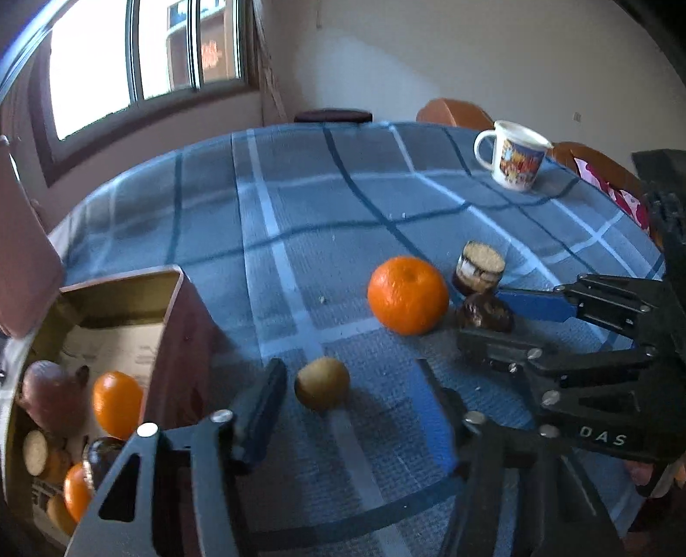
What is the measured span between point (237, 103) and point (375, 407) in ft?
7.079

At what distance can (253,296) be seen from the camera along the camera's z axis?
17.5 cm

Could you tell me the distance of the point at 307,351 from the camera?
14.3 centimetres

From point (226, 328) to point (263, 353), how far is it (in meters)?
0.034

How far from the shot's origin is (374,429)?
0.111 meters

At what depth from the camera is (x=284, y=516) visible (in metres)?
0.078

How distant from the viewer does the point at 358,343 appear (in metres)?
0.147

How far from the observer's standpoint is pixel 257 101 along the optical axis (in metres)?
1.816

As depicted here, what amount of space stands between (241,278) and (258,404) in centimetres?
12.7

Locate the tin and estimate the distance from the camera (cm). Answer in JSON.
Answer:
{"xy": [170, 343], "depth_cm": 9.8}

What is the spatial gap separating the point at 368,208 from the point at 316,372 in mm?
192

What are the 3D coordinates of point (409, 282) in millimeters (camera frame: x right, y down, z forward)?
(35, 2, 138)

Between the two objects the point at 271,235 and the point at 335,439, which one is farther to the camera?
the point at 271,235

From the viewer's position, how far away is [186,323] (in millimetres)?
116

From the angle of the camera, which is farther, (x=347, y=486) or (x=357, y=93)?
(x=357, y=93)

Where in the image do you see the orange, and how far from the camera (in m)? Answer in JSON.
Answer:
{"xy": [408, 295], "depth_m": 0.135}

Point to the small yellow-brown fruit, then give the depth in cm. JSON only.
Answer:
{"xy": [321, 383], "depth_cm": 10.9}

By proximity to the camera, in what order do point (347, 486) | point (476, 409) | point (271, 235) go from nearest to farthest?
point (347, 486) < point (476, 409) < point (271, 235)

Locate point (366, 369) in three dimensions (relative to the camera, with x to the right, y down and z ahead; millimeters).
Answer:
(13, 48, 136)

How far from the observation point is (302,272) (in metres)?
0.190
